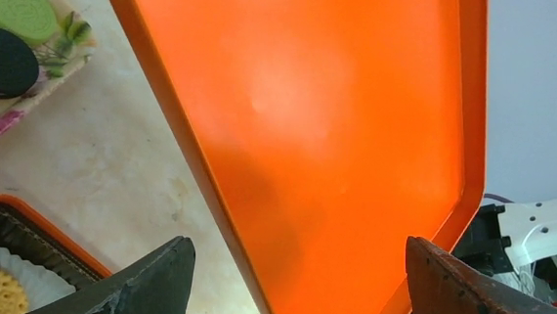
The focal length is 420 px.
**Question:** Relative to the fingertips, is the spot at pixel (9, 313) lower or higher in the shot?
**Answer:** In the shot, the spot at pixel (9, 313) appears lower than the fingertips.

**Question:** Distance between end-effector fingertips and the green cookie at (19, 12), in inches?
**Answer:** My estimate: 11.0in.

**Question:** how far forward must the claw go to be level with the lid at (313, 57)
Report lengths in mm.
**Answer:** 77mm along the approach axis.

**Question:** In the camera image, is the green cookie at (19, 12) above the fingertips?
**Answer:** Yes.

